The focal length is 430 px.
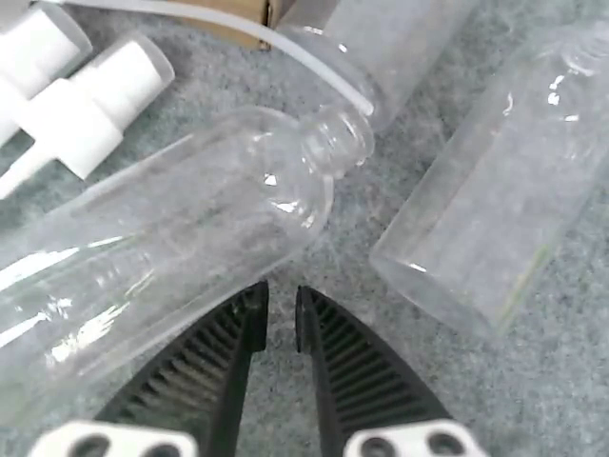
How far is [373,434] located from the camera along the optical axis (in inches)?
2.97

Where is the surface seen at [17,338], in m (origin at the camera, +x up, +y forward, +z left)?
(-0.033, 0.128, 0.084)

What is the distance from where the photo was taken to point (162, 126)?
0.14 meters

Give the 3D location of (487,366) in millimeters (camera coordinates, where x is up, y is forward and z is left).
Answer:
(-47, 146, -63)

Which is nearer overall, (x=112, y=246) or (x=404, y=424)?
(x=404, y=424)

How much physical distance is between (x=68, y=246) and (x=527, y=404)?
6.22 inches

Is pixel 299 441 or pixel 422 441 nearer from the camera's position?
pixel 422 441

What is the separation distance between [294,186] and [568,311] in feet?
0.34

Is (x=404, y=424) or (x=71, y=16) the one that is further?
(x=71, y=16)

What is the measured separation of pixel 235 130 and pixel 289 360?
7.6 cm

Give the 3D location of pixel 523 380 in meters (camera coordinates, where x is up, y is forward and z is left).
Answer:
(-0.052, 0.147, -0.076)

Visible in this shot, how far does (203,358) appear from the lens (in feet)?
0.31

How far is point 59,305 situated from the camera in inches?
5.12

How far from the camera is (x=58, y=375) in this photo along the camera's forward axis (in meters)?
0.13

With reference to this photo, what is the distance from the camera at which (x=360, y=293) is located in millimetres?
142

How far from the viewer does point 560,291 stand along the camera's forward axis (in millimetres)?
151

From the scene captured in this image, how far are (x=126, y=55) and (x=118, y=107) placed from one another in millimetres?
15

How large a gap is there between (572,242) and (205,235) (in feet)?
0.42

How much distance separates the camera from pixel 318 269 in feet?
0.46

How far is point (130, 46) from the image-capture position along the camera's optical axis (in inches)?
4.95

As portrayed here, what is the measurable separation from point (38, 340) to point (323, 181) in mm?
99
